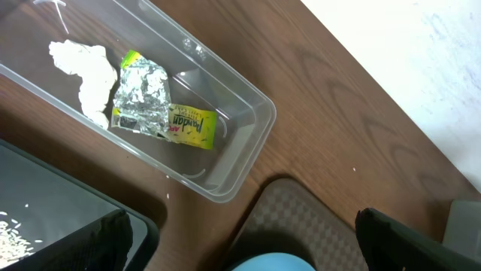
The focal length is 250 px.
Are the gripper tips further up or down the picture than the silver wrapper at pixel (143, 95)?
down
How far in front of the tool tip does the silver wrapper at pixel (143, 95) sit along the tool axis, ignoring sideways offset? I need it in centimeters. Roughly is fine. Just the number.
22
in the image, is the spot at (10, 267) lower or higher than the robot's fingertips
lower
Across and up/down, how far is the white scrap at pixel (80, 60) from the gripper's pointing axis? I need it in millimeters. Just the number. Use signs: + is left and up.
(+182, +29)
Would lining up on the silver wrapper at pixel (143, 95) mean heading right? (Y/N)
N
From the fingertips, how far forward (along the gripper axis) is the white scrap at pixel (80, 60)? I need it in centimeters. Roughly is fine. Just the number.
21
